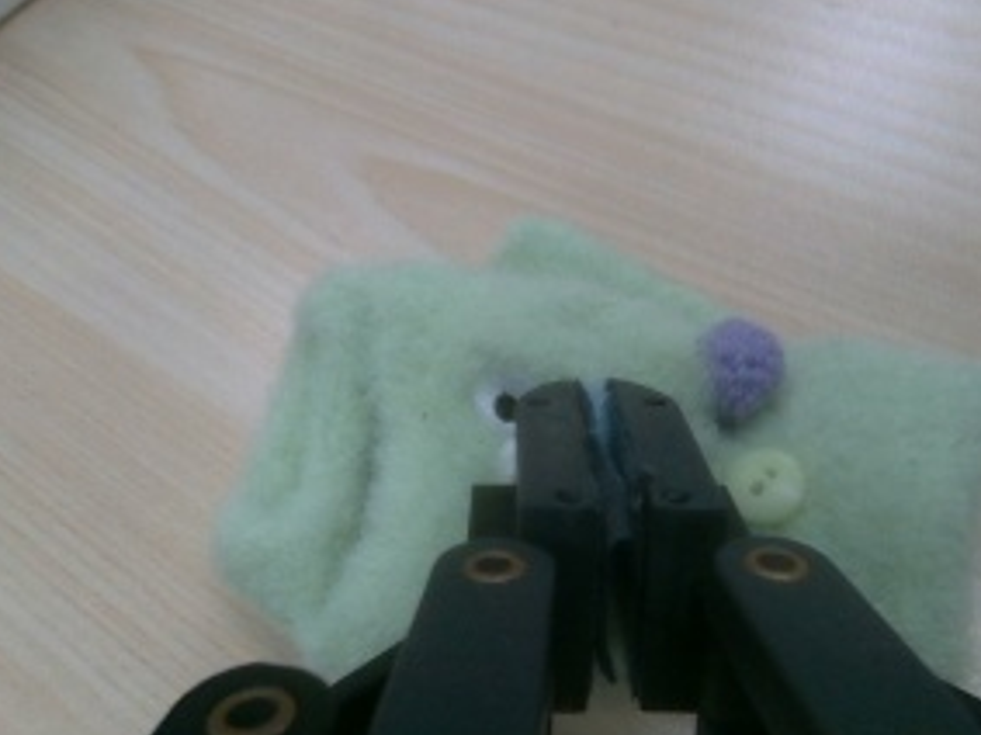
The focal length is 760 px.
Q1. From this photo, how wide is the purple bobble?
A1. 1.0 centimetres

